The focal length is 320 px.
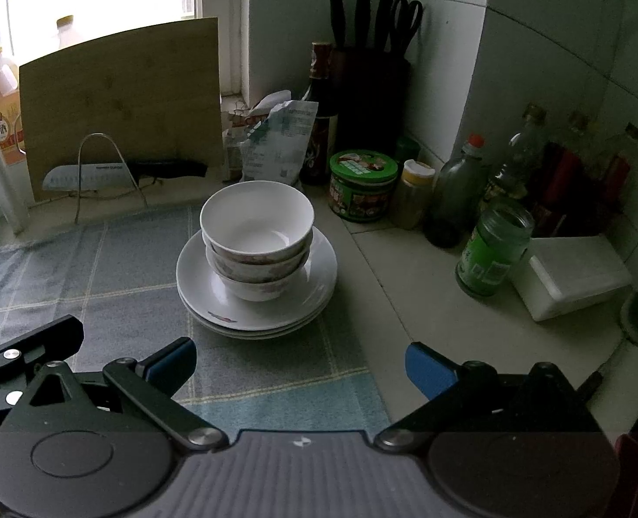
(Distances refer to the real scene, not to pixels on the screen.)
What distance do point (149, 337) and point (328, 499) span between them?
341 mm

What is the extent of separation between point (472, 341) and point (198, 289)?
326 millimetres

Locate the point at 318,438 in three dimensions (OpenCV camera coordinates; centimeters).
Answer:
(0.0, 3.4, 5.6)

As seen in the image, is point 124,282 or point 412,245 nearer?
point 124,282

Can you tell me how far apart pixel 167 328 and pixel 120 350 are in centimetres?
6.2

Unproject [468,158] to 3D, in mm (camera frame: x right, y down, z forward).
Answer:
(199, -133, 384)

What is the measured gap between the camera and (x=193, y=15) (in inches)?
19.81

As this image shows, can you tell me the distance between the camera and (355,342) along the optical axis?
1.121ft

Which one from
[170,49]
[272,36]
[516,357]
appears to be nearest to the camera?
[516,357]

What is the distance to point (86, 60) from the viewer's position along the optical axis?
1.089 ft

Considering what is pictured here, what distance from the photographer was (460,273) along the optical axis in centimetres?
40.9

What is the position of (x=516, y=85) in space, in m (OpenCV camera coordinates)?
(0.280, -0.244, 0.345)

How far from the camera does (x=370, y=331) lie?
35.4 centimetres

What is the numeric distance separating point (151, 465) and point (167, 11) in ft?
2.495

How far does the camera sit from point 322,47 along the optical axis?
40.3cm

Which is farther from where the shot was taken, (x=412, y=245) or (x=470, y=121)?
(x=412, y=245)

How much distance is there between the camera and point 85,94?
14.07 inches

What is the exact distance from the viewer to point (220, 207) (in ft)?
1.051

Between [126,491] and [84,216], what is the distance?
57.5 cm

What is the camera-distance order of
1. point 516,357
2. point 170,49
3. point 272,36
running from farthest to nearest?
point 272,36 → point 170,49 → point 516,357

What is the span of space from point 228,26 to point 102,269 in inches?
19.42

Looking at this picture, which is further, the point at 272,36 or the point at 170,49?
the point at 272,36

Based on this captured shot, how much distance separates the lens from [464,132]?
0.403m
